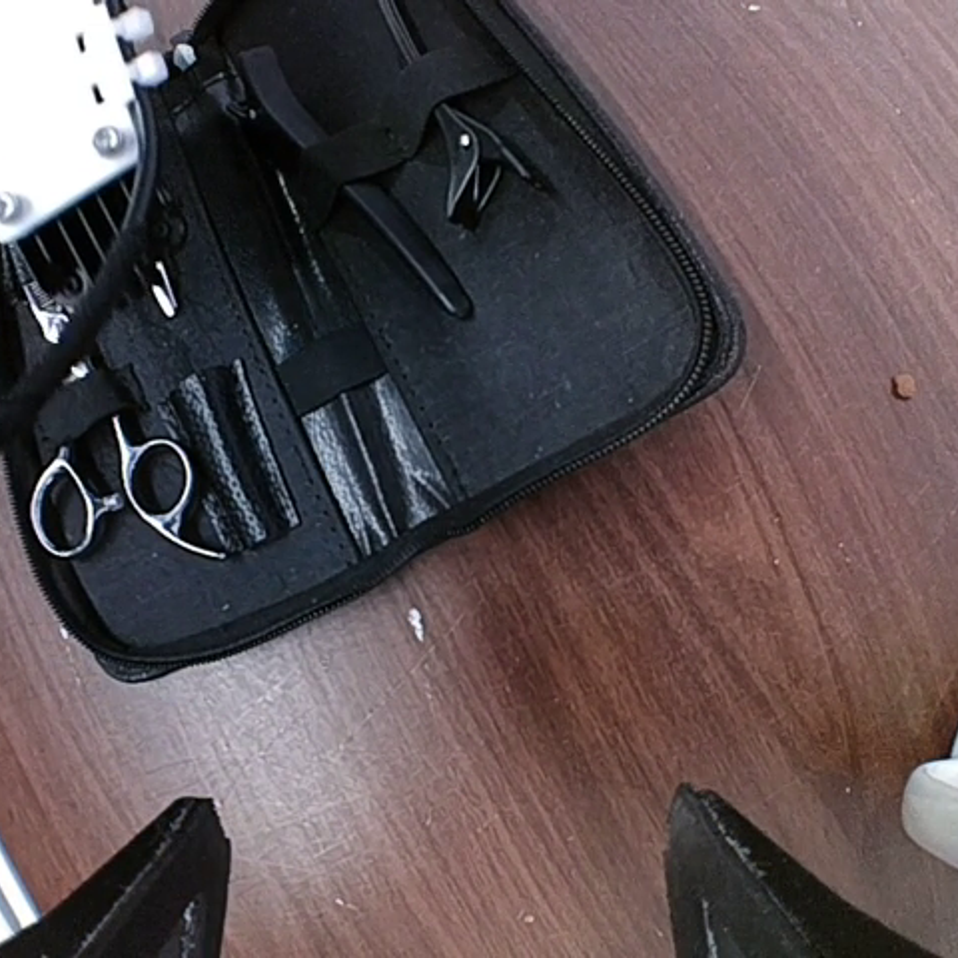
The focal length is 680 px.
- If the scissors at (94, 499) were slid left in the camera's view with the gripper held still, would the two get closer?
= no
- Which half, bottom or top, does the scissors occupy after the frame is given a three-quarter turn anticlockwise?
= top
